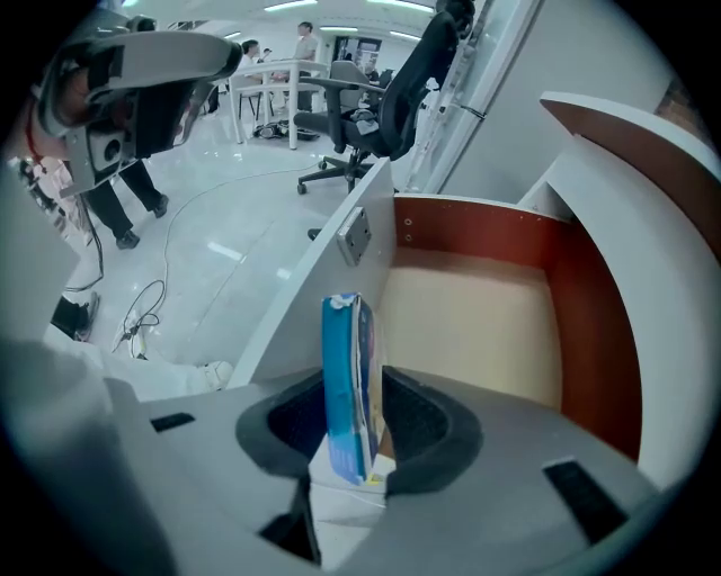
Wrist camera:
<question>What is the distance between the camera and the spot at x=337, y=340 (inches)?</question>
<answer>3.6 inches</answer>
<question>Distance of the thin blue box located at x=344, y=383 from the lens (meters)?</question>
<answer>0.083 meters</answer>
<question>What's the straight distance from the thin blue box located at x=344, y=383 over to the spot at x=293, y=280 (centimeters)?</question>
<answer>6.5 centimeters</answer>
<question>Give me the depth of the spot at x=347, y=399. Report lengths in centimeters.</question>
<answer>7.9 centimeters</answer>
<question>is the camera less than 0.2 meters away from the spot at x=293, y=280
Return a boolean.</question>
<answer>true</answer>
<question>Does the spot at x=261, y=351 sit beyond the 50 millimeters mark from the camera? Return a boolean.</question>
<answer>true</answer>
